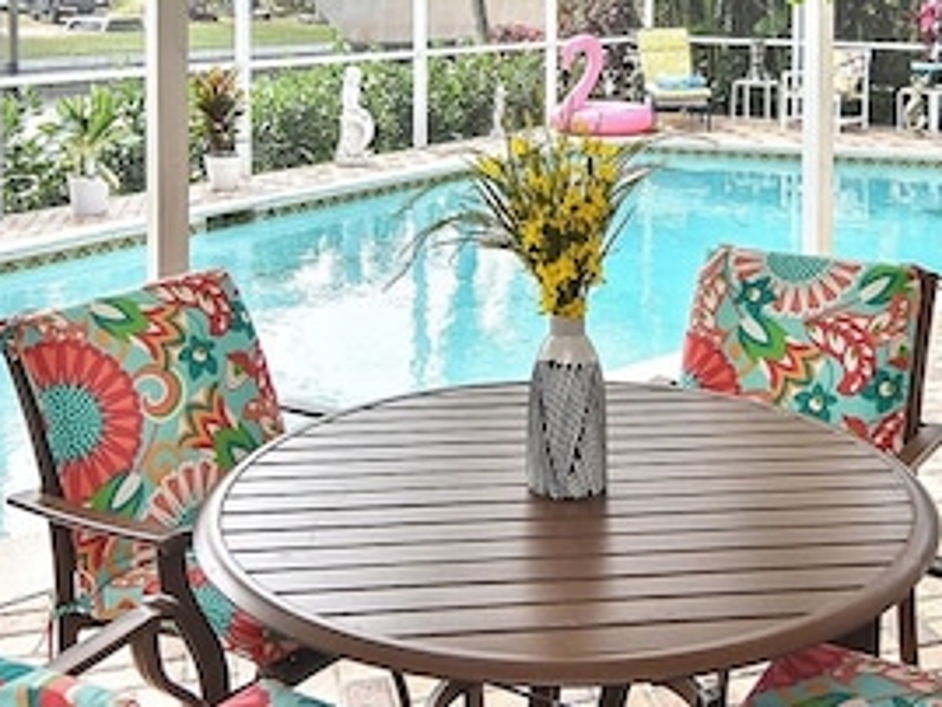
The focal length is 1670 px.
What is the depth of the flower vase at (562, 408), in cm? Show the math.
Endpoints: (567, 317), (566, 501)
Real span ≈ 27.8 cm
Span in the image = sqrt((567 - 566)^2 + (501 - 317)^2) = 184 px
Distance from the camera = focal length * real span / span in the image = 1670 * 27.8 / 184 = 252.3 cm
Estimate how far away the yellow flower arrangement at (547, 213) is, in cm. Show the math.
Endpoints: (636, 143), (547, 316)
Real span ≈ 29.1 cm
Span in the image = sqrt((636 - 547)^2 + (316 - 143)^2) = 195 px
Distance from the camera = focal length * real span / span in the image = 1670 * 29.1 / 195 = 249.2 cm
